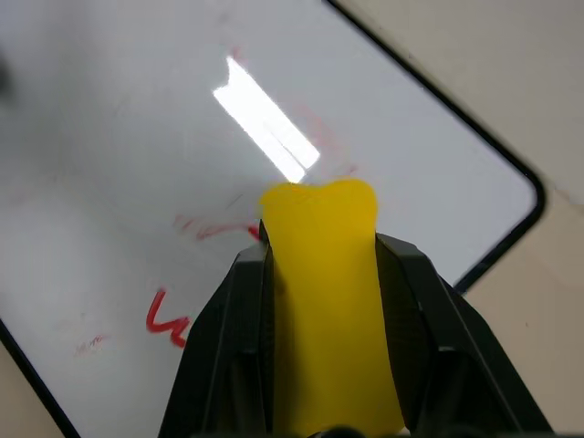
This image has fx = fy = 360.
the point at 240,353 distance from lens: 0.06 m.
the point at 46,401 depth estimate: 0.13 m.
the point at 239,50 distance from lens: 0.15 m.
